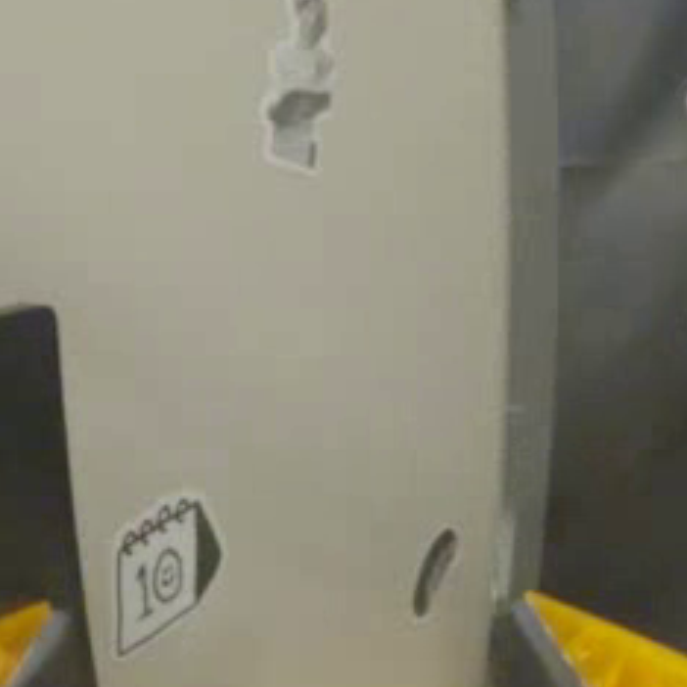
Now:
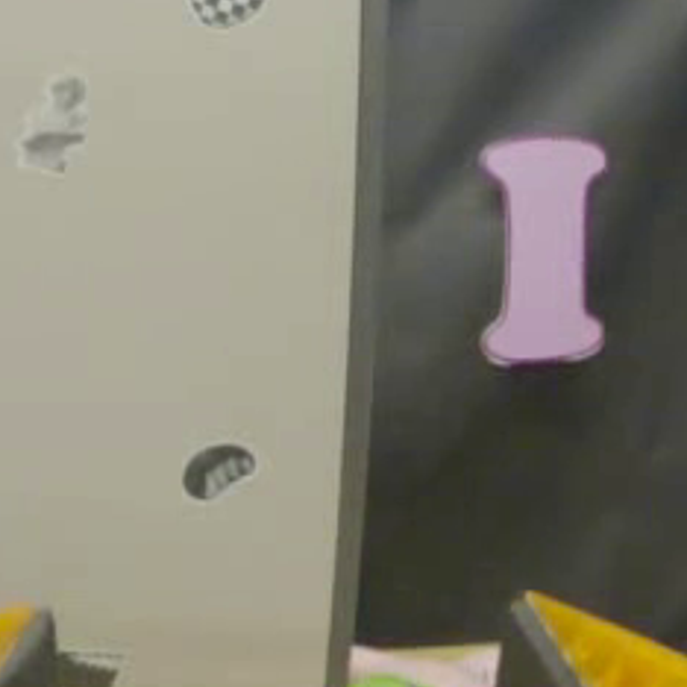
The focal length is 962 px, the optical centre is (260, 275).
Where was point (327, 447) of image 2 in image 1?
[494, 489]
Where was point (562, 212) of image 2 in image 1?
out of view
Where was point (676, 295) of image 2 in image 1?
out of view
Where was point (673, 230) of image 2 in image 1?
out of view
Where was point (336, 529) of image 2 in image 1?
[505, 588]
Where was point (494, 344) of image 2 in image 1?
out of view
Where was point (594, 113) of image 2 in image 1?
out of view
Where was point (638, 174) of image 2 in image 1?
out of view
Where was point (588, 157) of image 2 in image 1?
out of view
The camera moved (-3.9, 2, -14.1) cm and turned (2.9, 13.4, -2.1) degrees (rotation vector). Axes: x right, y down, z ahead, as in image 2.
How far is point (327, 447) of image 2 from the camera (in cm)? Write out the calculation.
Match in image 1: (494, 489)
Lens distortion: too large to triangulate
Estimated depth ~ 59.5 cm
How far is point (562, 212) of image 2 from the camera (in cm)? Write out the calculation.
Match in image 1: out of view, so can't triangulate
Estimated depth ~ 119.8 cm
